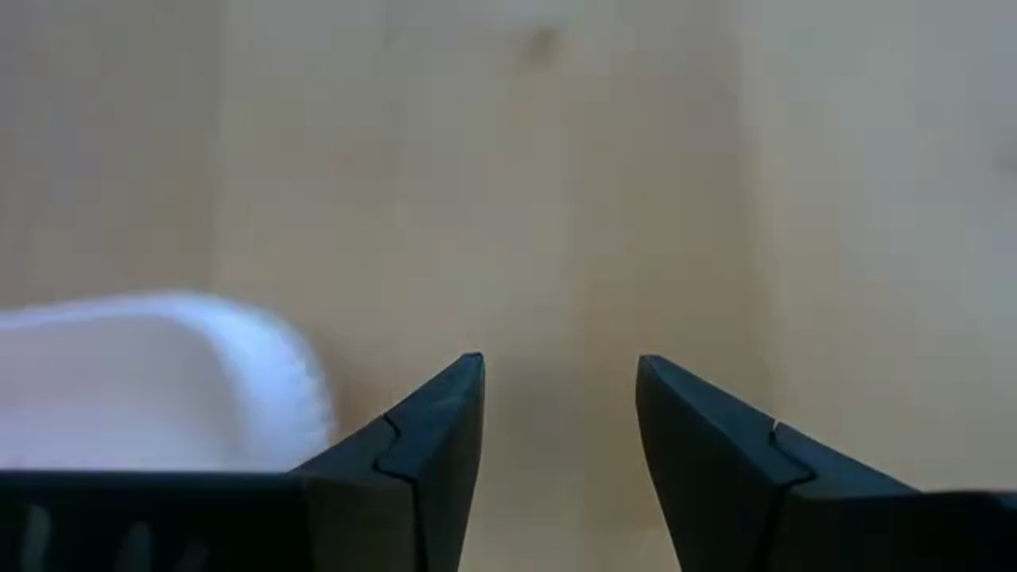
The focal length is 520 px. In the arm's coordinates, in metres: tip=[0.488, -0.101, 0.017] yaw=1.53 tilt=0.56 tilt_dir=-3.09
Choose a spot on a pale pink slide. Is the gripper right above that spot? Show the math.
Pale pink slide: at (151, 382)
Going straight down, the gripper lands at: (559, 382)
Error right in the image ≈ -0.099 m
Error up in the image ≈ 0.001 m
Image right, in the arm's axes = (cos(yaw), sin(yaw)) = (cos(1.53), sin(1.53)) = (0.041, 0.999)
Image up, in the arm's axes = (-sin(yaw), cos(yaw)) = (-0.999, 0.041)
Move = error right × image right + error up × image up = -0.099 × (0.041, 0.999) + 0.001 × (-0.999, 0.041) = (-0.005, -0.099) m
Target = tip + move = (0.488, -0.101) + (-0.005, -0.099) = (0.483, -0.200) m
Length of the move = √((-0.005)² + (-0.099)²) = 0.099 m
Lined up (within 0.02 m)? 0.099 ≥ 0.02, so no
